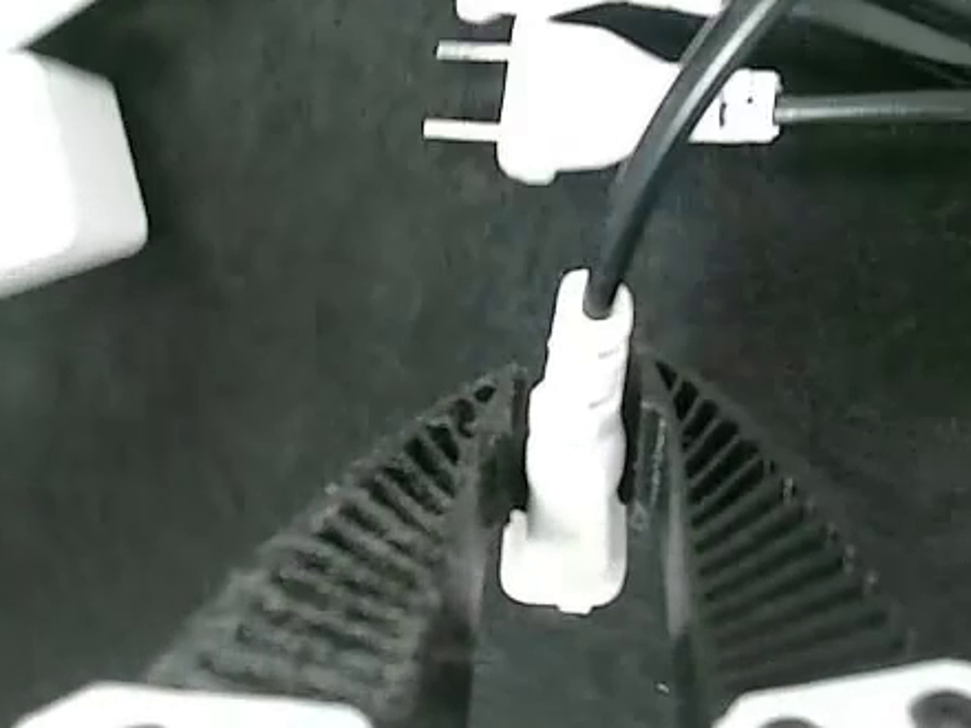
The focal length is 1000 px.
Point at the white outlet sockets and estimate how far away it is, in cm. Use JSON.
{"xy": [16, 177], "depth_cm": 14.7}
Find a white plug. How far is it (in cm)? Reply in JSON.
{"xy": [568, 484], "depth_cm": 12.4}
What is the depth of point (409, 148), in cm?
16.1
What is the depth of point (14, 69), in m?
0.15
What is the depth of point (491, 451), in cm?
11.5
